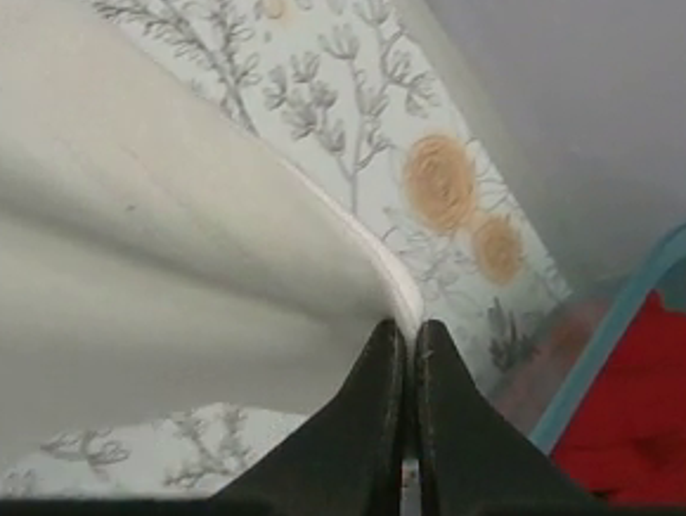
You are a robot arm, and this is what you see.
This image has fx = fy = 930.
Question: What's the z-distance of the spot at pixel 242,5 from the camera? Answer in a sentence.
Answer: Measured from the camera, the spot at pixel 242,5 is 31.6 cm away.

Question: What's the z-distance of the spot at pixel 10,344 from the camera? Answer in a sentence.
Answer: Measured from the camera, the spot at pixel 10,344 is 25.3 cm away.

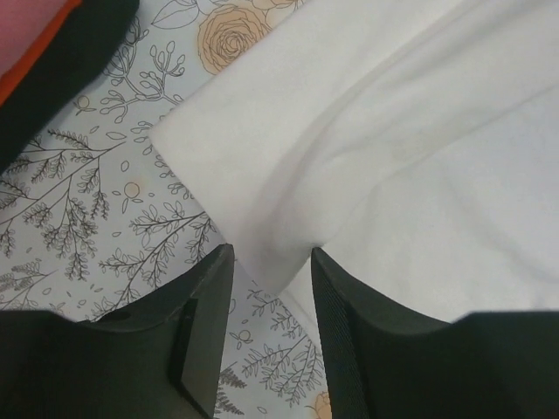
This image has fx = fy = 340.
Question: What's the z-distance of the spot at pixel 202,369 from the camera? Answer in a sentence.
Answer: Measured from the camera, the spot at pixel 202,369 is 9.1 cm away.

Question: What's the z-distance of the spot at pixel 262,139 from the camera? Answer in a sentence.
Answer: Measured from the camera, the spot at pixel 262,139 is 16.8 cm away.

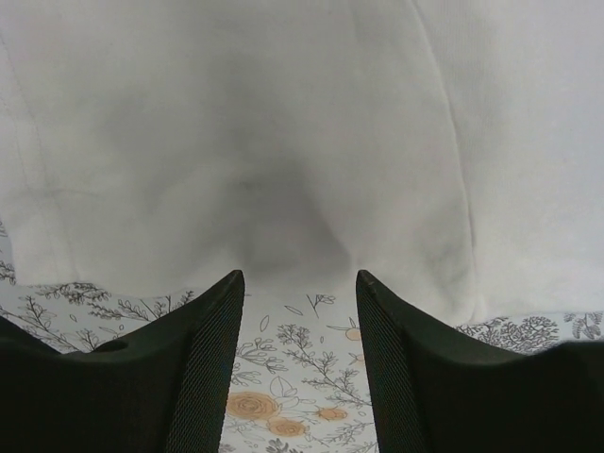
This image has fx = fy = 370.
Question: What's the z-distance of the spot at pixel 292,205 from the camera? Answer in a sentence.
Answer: Measured from the camera, the spot at pixel 292,205 is 13.8 cm away.

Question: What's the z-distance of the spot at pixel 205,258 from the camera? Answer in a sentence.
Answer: Measured from the camera, the spot at pixel 205,258 is 15.8 cm away.

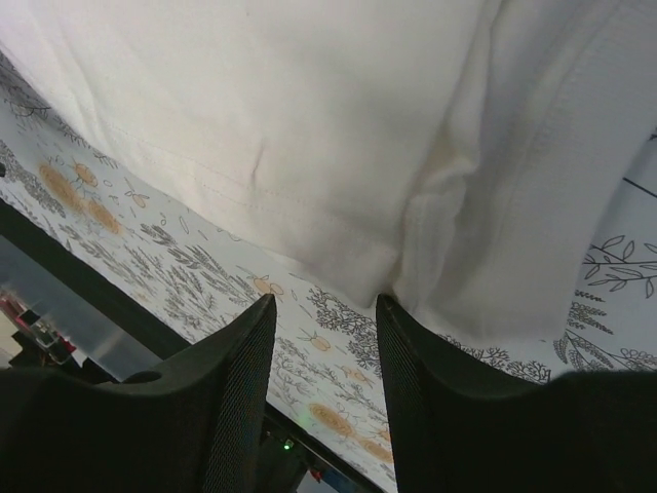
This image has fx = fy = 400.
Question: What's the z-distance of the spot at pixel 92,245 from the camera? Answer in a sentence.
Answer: Measured from the camera, the spot at pixel 92,245 is 33.1 cm away.

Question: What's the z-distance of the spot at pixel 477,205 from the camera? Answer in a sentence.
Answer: Measured from the camera, the spot at pixel 477,205 is 12.2 cm away.

